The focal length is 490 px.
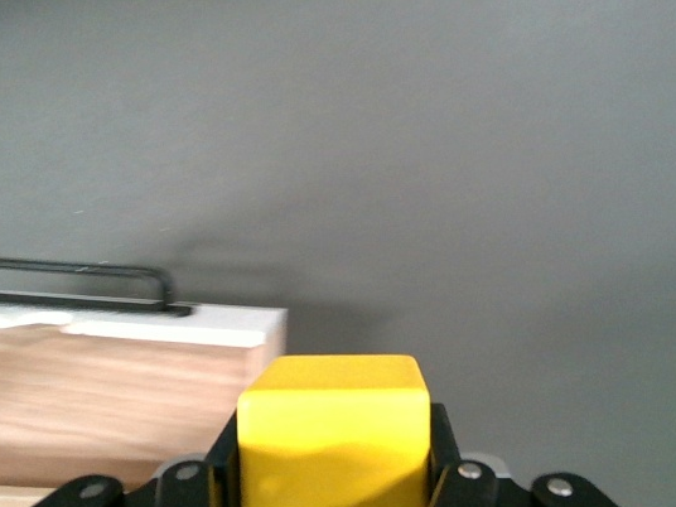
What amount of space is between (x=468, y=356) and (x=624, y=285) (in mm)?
182

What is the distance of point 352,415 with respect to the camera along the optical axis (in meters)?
0.12

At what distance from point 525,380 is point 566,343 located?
2.35 inches

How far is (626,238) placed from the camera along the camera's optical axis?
19.46 inches

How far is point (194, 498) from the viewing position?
106 mm

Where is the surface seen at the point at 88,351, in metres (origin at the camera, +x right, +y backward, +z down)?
(-0.213, -0.425, 0.084)

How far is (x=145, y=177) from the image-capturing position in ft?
1.69

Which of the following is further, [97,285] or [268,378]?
[97,285]

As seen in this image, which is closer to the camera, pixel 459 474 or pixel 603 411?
pixel 459 474

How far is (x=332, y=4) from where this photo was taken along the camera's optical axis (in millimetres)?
486

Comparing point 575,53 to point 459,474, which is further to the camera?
point 575,53

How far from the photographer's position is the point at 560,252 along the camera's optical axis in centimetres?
50.0

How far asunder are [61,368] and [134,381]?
2.52 inches

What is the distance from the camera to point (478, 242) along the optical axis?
0.50 meters

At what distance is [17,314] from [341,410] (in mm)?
334

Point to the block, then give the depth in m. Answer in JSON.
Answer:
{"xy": [333, 439], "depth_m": 0.125}

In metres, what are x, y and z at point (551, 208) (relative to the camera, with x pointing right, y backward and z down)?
(0.222, -0.495, -0.047)

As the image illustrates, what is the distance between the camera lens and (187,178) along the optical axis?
1.686 feet
